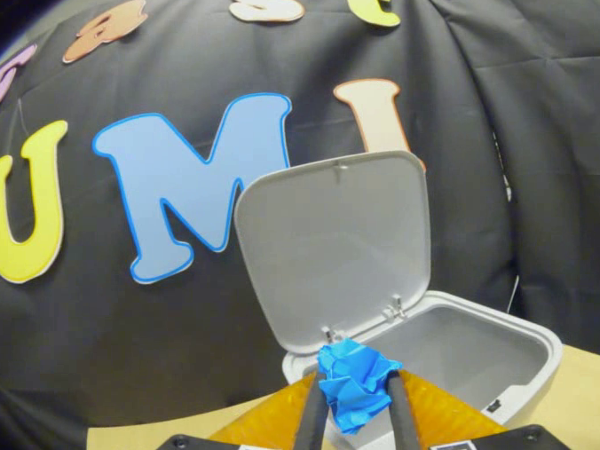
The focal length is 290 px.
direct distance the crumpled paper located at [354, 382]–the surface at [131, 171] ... 485 mm
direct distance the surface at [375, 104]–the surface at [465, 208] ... 383 mm
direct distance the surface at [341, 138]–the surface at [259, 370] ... 572 mm
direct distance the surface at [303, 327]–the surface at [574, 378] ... 554 mm
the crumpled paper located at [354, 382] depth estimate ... 109 mm
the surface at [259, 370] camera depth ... 508 mm
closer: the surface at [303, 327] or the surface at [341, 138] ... the surface at [303, 327]
